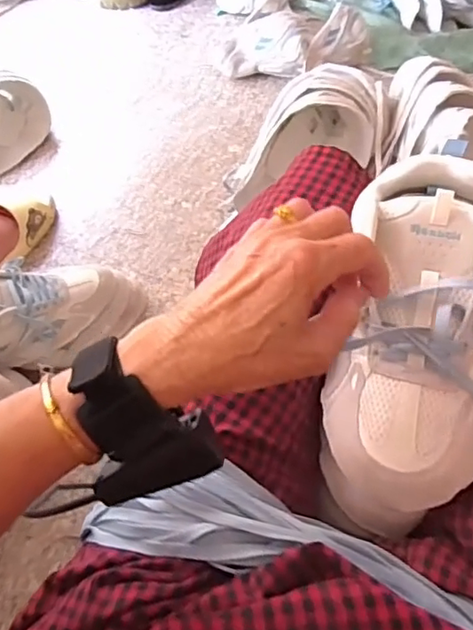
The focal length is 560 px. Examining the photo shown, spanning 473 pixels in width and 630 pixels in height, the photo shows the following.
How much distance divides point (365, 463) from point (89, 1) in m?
1.628

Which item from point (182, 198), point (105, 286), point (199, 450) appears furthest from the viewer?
point (182, 198)

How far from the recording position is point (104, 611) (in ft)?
1.157

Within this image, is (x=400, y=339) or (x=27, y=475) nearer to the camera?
(x=27, y=475)

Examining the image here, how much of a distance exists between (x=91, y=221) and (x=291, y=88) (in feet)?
1.561

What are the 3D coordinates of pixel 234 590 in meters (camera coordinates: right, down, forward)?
(-0.003, 0.157, 0.352)

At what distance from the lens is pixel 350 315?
334 mm

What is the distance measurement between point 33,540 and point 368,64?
117.6 cm

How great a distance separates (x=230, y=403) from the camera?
1.316 ft

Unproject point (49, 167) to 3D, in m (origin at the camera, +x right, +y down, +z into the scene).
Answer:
(-0.403, -0.318, 1.153)

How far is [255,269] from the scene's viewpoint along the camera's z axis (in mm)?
303

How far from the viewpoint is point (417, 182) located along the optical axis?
1.354 ft

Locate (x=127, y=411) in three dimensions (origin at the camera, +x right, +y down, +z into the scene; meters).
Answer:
(-0.056, 0.048, 0.292)

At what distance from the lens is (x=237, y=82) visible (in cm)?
128.0

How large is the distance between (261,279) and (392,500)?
17.7cm

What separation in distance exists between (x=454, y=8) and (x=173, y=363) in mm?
1383

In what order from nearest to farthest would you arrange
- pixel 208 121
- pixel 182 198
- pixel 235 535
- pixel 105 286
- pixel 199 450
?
pixel 199 450
pixel 235 535
pixel 105 286
pixel 182 198
pixel 208 121

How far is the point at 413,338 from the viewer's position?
37.5 centimetres

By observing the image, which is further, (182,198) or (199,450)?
(182,198)

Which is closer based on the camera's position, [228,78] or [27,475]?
[27,475]

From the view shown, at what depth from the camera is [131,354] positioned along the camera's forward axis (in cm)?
29.7

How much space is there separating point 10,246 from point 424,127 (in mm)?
707

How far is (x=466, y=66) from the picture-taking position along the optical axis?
125.2 centimetres
